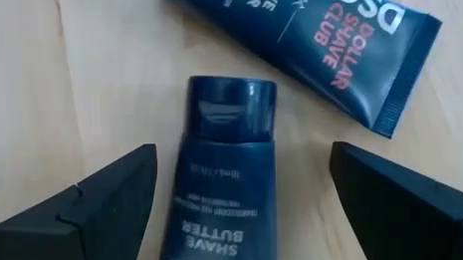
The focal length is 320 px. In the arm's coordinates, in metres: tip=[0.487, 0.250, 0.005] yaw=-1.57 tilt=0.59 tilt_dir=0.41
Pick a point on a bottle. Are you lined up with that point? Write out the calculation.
Bottle: pixel (220, 237)
Where the gripper would land: (250, 153)
Gap right in the image ≈ -0.005 m
Gap up in the image ≈ -0.023 m
Image right, in the arm's axes = (cos(yaw), sin(yaw)) = (cos(-1.57), sin(-1.57)) = (0.001, -1.000)
Image up, in the arm's axes = (-sin(yaw), cos(yaw)) = (1.000, 0.001)
Move = gap right × image right + gap up × image up = -0.005 × (0.001, -1.000) + (-0.023) × (1.000, 0.001) = (-0.023, 0.005) m
New position = tip + move = (0.487, 0.250) + (-0.023, 0.005) = (0.464, 0.255) m
Distance to move = √((-0.023)² + 0.005²) = 0.024 m
Lined up (within 0.02 m)? 0.024 ≥ 0.02, so no
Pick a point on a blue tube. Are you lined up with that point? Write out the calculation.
Blue tube: pixel (340, 37)
Where the gripper would land: (250, 153)
Gap right in the image ≈ 0.030 m
Gap up in the image ≈ 0.035 m
Image right, in the arm's axes = (cos(yaw), sin(yaw)) = (cos(-1.57), sin(-1.57)) = (0.001, -1.000)
Image up, in the arm's axes = (-sin(yaw), cos(yaw)) = (1.000, 0.001)
Move = gap right × image right + gap up × image up = 0.030 × (0.001, -1.000) + 0.035 × (1.000, 0.001) = (0.035, -0.030) m
New position = tip + move = (0.487, 0.250) + (0.035, -0.030) = (0.522, 0.220) m
Distance to move = √(0.035² + (-0.030)²) = 0.046 m
Lined up (within 0.02 m)? 0.046 ≥ 0.02, so no
